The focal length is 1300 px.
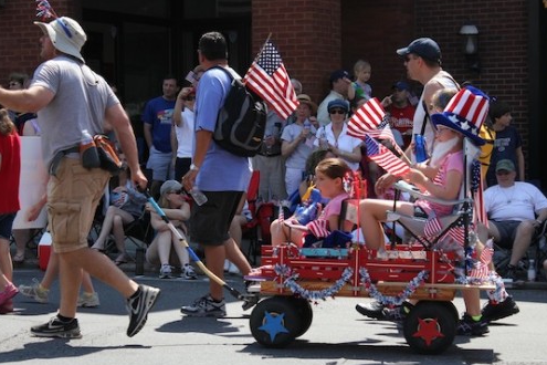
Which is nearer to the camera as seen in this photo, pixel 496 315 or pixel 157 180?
pixel 496 315

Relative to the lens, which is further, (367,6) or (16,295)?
(367,6)

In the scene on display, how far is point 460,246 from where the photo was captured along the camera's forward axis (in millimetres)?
8224

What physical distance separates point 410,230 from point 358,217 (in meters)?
0.34

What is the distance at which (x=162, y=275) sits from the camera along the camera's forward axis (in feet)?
41.7

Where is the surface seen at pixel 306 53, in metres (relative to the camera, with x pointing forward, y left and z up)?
(15.44, -0.39, 1.53)

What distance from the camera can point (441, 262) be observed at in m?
8.11

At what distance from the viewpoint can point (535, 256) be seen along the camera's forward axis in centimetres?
1337

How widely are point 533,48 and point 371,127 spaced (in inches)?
349

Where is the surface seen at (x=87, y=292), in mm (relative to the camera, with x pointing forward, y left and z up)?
(10164, 1453, -861)

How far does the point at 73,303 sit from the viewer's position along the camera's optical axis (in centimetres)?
848

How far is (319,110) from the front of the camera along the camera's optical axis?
14.8 meters

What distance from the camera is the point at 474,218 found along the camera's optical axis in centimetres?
839

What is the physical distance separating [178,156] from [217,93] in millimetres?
5198

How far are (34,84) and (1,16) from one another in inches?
374

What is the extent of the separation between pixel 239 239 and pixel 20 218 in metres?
3.30

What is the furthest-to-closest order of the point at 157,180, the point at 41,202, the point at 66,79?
1. the point at 157,180
2. the point at 41,202
3. the point at 66,79

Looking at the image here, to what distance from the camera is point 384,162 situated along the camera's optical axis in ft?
27.1

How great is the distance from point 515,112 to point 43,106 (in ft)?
33.5

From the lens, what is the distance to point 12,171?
1007cm

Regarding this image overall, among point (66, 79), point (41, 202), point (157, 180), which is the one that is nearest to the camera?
point (66, 79)

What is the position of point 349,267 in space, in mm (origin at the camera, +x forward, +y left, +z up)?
(8223, -483, -535)
